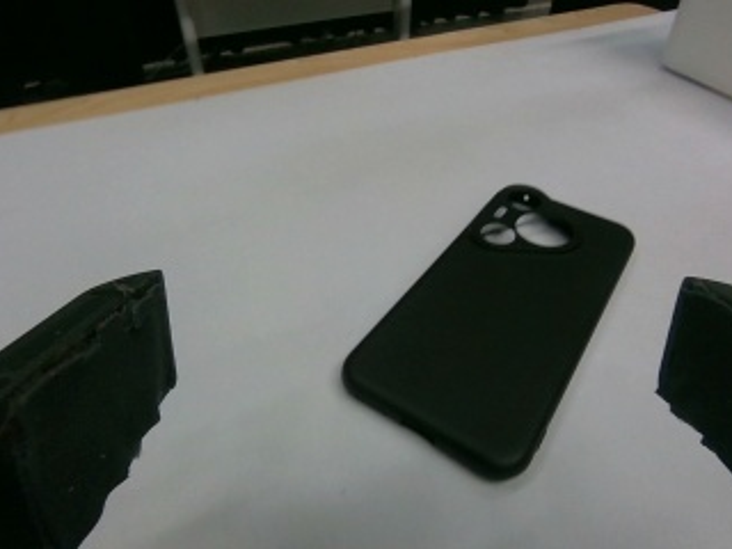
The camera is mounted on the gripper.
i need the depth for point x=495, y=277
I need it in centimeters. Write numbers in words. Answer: twenty-three centimetres
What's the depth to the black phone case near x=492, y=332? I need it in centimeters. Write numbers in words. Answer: twenty-one centimetres
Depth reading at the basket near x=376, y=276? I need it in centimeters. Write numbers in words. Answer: no basket in view
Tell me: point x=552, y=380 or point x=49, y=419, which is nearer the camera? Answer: point x=49, y=419
